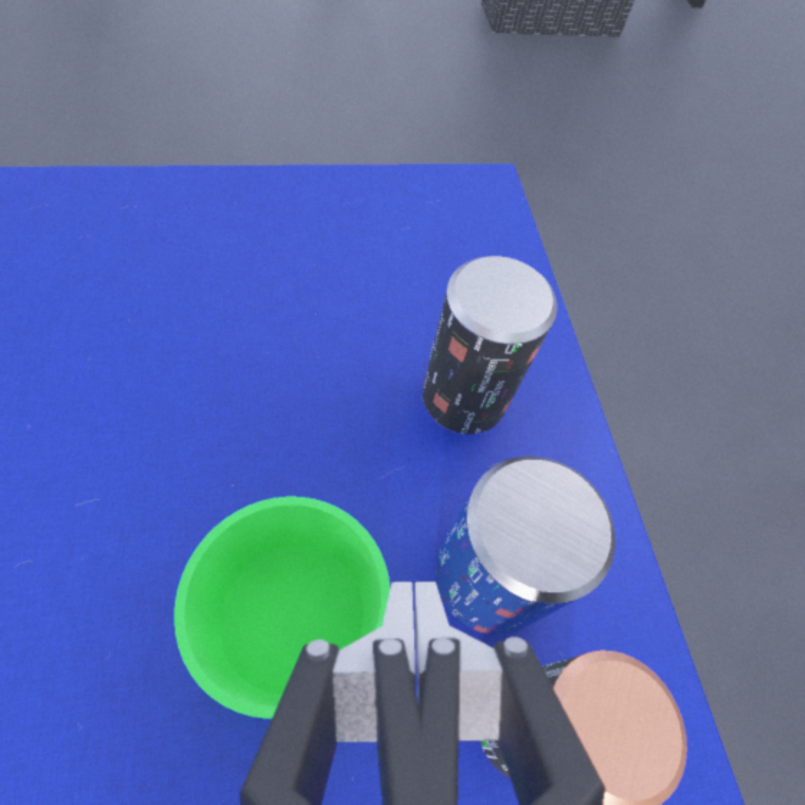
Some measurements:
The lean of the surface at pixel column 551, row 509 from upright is 90°.
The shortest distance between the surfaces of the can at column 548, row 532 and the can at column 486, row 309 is 64 mm.
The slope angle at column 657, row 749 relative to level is 0°.
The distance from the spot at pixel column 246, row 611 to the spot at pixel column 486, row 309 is 227 mm.
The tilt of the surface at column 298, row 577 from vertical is 90°.
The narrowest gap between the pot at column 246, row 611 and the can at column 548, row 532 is 37 mm.
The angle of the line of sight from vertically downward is 31°.
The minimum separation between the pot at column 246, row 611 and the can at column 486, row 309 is 111 mm.
